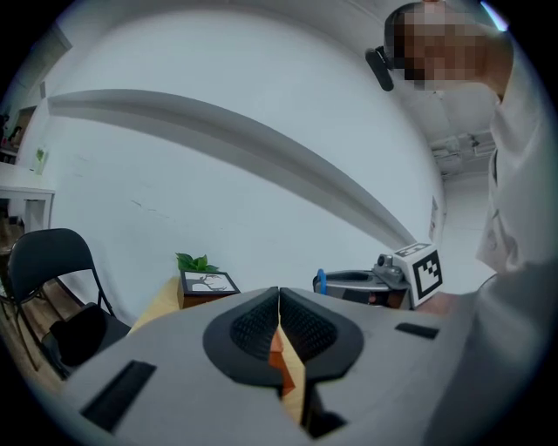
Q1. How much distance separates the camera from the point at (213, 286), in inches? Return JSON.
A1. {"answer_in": 17.0}

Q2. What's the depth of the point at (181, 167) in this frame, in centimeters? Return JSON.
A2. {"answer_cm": 51.7}

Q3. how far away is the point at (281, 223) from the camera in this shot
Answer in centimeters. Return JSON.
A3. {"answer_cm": 68.7}

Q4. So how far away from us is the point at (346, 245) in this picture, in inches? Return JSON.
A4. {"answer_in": 33.5}

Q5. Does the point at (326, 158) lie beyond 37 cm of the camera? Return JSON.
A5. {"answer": true}

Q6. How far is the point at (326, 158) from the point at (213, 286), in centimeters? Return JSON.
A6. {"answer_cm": 71.9}

